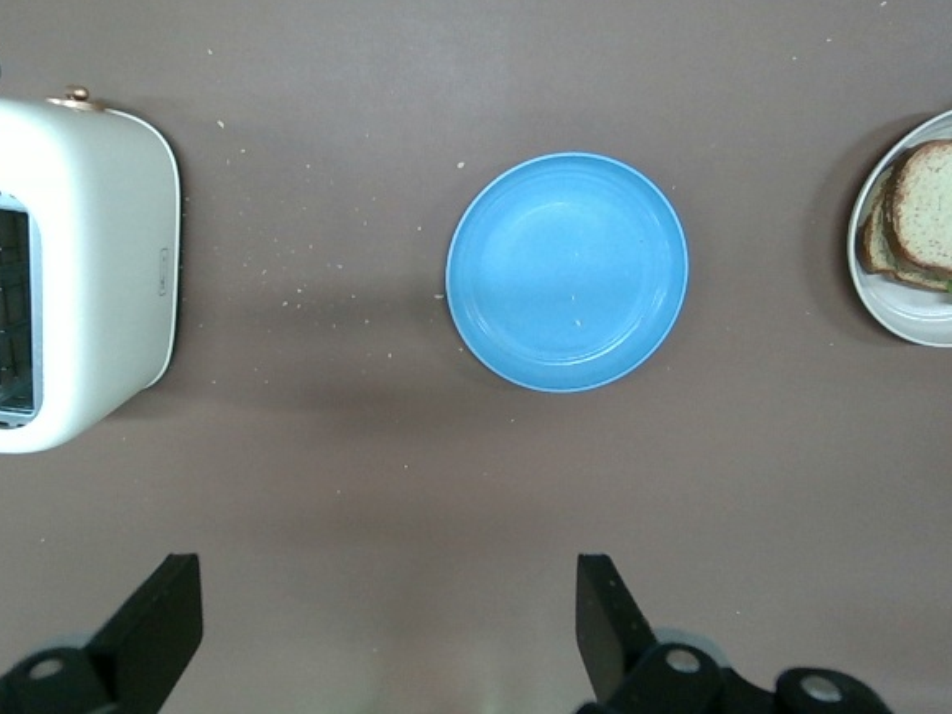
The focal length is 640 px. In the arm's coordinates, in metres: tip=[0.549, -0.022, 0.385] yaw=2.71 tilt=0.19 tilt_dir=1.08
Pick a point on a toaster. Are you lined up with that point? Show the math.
Toaster: at (40, 204)
Going straight down, the gripper lands at: (423, 272)
Gap right in the image ≈ -0.219 m
Gap up in the image ≈ 0.077 m
Image right, in the arm's axes = (cos(yaw), sin(yaw)) = (cos(2.71), sin(2.71)) = (-0.908, 0.418)
Image up, in the arm's axes = (-sin(yaw), cos(yaw)) = (-0.418, -0.908)
Move = gap right × image right + gap up × image up = -0.219 × (-0.908, 0.418) + 0.077 × (-0.418, -0.908) = (0.167, -0.161) m
Goal = tip + move = (0.549, -0.022) + (0.167, -0.161) = (0.716, -0.183) m
Distance to move = √(0.167² + (-0.161)²) = 0.232 m
Lined up (within 0.02 m)? 0.232 ≥ 0.02, so no
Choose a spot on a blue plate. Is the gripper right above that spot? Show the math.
Blue plate: at (566, 257)
Going straight down, the gripper lands at: (423, 272)
Gap right in the image ≈ 0.121 m
Gap up in the image ≈ 0.012 m
Image right, in the arm's axes = (cos(yaw), sin(yaw)) = (cos(2.71), sin(2.71)) = (-0.908, 0.418)
Image up, in the arm's axes = (-sin(yaw), cos(yaw)) = (-0.418, -0.908)
Move = gap right × image right + gap up × image up = 0.121 × (-0.908, 0.418) + 0.012 × (-0.418, -0.908) = (-0.115, 0.040) m
Goal = tip + move = (0.549, -0.022) + (-0.115, 0.040) = (0.434, 0.018) m
Distance to move = √((-0.115)² + 0.040²) = 0.122 m
Lined up (within 0.02 m)? 0.122 ≥ 0.02, so no
